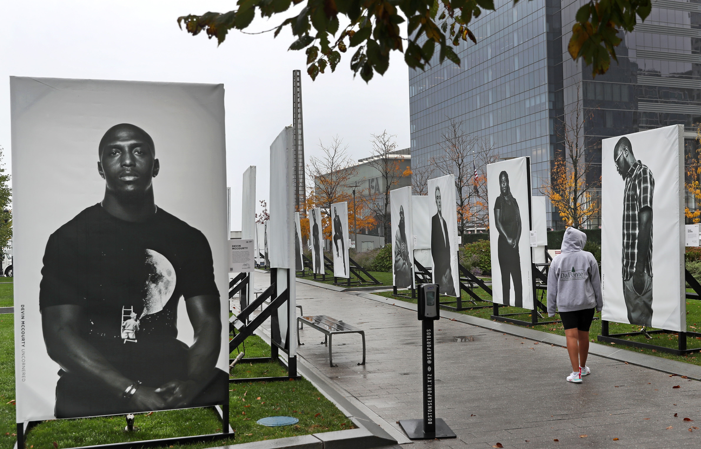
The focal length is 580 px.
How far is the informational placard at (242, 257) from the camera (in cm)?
582.0
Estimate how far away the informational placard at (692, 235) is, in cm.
860.9
